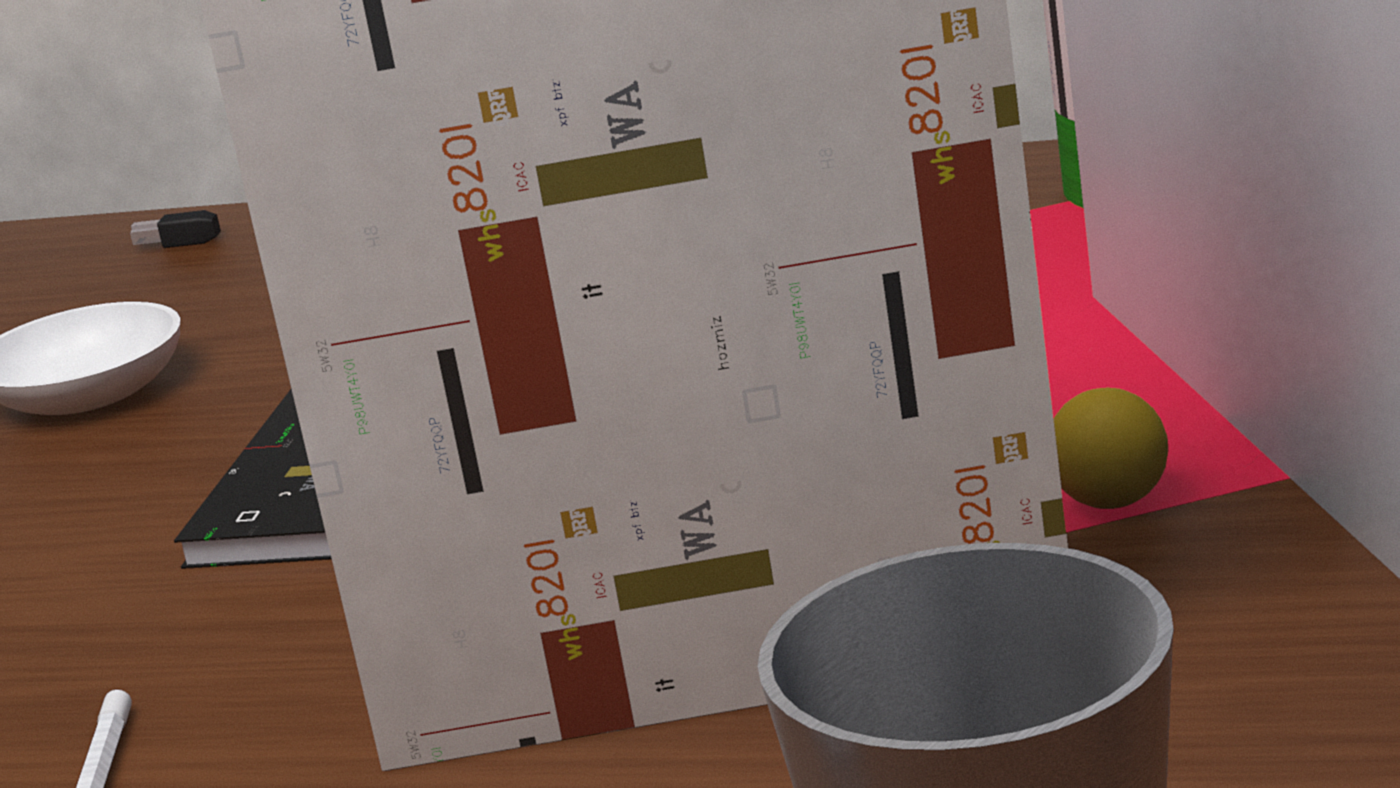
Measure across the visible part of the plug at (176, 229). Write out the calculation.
Actual span ≈ 4.6 cm
Edge pixels: (130, 235), (219, 225)
Apparent span = √((219 − 130)² + (235 − 225)²) = 90 px
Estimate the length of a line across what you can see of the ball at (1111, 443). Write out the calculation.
Actual span ≈ 3.9 cm
Edge pixels: (1105, 388), (1119, 507)
Apparent span = √((1119 − 1105)² + (507 − 388)²) = 120 px
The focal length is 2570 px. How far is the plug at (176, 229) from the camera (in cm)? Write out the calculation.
Depth = focal length × actual span ÷ apparent span = 2570 × 4.6 ÷ 90 = 131.4 cm
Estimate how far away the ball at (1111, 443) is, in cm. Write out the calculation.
Depth = focal length × actual span ÷ apparent span = 2570 × 3.9 ÷ 120 = 83.5 cm
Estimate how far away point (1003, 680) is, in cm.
59.8
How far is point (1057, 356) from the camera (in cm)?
97.2
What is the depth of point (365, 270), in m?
0.705
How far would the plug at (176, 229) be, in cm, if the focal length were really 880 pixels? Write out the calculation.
Depth = focal length × actual span ÷ apparent span = 880 × 4.6 ÷ 90 = 45.0 cm
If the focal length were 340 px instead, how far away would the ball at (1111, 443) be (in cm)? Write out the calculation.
Depth = focal length × actual span ÷ apparent span = 340 × 3.9 ÷ 120 = 11.1 cm
